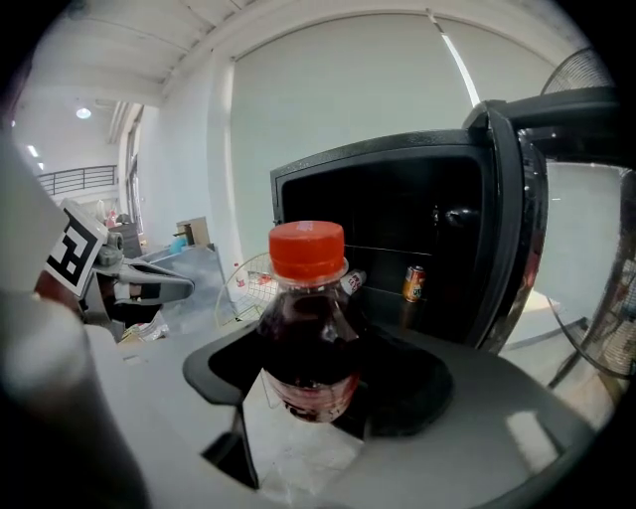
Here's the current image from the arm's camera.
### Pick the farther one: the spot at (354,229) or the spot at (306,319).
spot at (354,229)

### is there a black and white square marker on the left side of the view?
yes, there is

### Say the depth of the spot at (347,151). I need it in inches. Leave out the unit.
7.2

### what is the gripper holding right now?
a dark drink bottle with a red cap

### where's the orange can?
it's inside the open black box-like compartment.

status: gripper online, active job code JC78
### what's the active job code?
the active job code is JC78.

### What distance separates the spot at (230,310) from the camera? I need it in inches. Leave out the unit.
40.3

